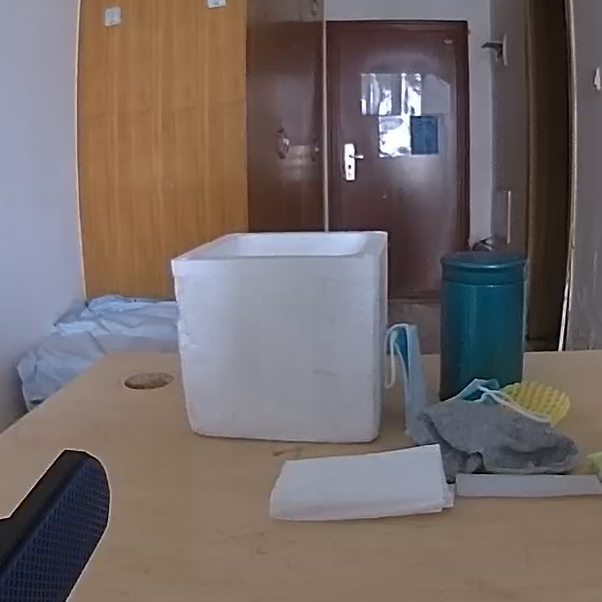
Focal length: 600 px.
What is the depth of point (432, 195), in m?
4.22
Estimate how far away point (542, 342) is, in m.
3.17
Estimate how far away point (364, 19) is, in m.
4.01
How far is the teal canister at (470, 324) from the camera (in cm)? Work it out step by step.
Real size ≈ 7.9 cm
Endpoints: (441, 324), (524, 324)
Size in the image = 524 − 441 = 83 px
Distance = focal length × real size / size in the image = 600 × 7.9 / 83 = 57.1 cm
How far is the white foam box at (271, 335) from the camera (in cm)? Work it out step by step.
Real size ≈ 17.1 cm
Endpoints: (179, 335), (384, 337)
Size in the image = √((384 − 179)² + (337 − 335)²) = 205 px
Distance = focal length × real size / size in the image = 600 × 17.1 / 205 = 50.0 cm
